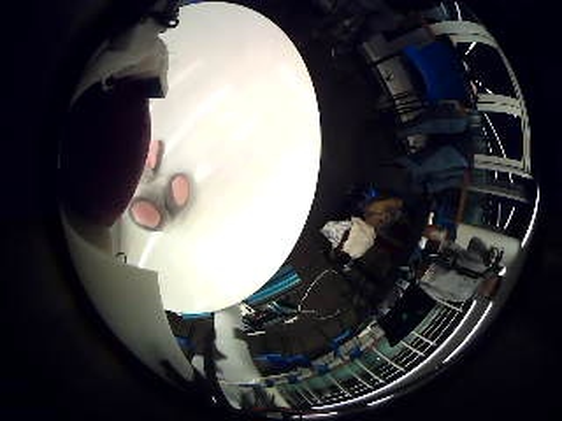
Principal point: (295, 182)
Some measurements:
Question: What is the true 3D distance from the surface at column 350, row 132 to the surface at column 232, row 114?
Answer: Estimated: 131.3 cm.

Question: Which object lies further away from the lens, the surface at column 352, row 216 or the surface at column 227, row 78?
Answer: The surface at column 352, row 216, I'd say.

Question: Compare the depth of the surface at column 218, row 200 and the surface at column 350, row 132. Which is farther?
Answer: That would be the surface at column 350, row 132.

